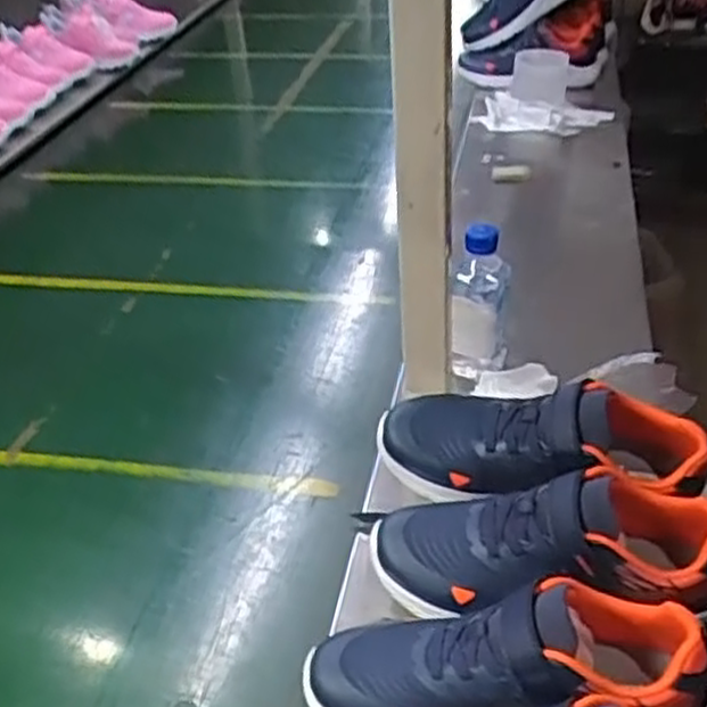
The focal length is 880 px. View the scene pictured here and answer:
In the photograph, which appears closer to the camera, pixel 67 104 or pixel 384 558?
pixel 384 558

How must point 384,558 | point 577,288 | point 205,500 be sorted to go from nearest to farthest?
point 384,558 → point 205,500 → point 577,288

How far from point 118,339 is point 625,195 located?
2.397ft

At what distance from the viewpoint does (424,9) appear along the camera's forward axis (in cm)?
54.6

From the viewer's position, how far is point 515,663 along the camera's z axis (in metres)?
0.517

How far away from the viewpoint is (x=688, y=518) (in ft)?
2.058

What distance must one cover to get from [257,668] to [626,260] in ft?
3.126

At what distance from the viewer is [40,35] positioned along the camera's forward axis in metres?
1.611

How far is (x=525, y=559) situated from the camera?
24.01 inches

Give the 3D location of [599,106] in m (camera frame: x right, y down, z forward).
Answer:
(0.422, -0.423, 1.505)

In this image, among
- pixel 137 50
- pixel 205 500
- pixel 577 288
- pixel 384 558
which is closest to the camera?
pixel 384 558

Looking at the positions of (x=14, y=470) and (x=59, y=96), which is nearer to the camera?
(x=14, y=470)

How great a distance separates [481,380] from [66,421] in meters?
0.432

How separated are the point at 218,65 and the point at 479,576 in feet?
5.311

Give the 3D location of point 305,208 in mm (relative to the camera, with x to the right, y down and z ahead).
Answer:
(-73, -221, 1359)

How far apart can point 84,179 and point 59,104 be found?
0.794 ft

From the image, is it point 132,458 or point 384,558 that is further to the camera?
point 132,458

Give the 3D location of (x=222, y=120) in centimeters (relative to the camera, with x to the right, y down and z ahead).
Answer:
(-22.9, -40.9, 156.6)

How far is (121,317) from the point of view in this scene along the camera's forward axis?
1050 mm

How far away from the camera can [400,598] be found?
653 millimetres

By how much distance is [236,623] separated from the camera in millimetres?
694

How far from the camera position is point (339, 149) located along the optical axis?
4.868ft

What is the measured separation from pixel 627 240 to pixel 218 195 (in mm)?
627
